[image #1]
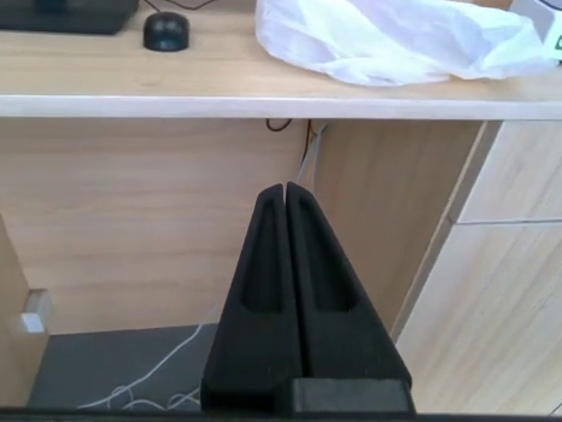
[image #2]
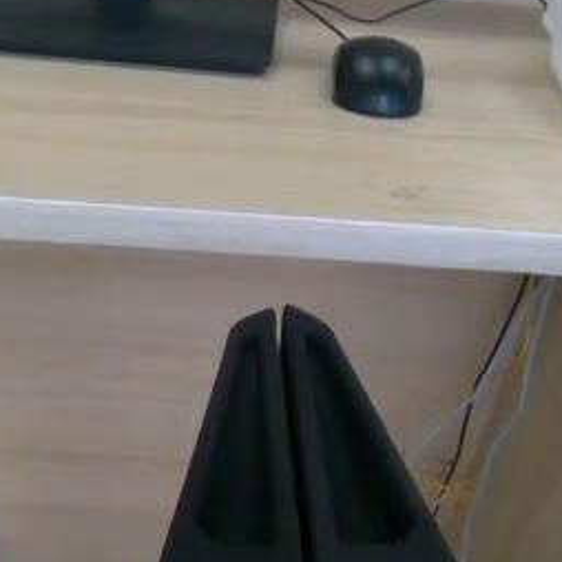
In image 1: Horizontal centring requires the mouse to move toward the right.
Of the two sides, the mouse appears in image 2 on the right.
